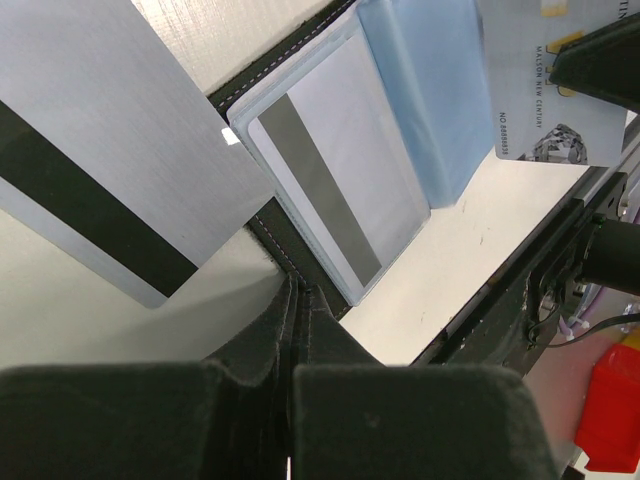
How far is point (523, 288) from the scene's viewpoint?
0.32 m

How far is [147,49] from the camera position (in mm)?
100

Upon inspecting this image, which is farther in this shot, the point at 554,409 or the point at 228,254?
the point at 554,409

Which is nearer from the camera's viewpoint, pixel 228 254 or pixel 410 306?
pixel 228 254

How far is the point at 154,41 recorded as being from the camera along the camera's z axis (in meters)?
0.10

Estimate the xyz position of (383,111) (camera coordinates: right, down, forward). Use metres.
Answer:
(0.023, -0.051, 0.151)

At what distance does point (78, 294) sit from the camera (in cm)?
10.5

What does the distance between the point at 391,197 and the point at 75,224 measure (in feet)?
0.38

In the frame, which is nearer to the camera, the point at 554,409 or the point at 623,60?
the point at 623,60

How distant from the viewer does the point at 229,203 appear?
12.3cm

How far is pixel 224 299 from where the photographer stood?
0.443 ft

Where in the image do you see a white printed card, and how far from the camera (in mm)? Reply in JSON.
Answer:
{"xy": [550, 91], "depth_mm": 167}

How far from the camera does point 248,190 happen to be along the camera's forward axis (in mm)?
125

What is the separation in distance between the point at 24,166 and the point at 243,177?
56mm

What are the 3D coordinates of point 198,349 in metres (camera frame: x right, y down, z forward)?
(-0.042, 0.036, 0.133)

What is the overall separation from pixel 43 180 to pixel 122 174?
1.8 cm

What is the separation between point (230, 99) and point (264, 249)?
2.02 inches

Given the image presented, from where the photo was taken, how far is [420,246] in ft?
0.67
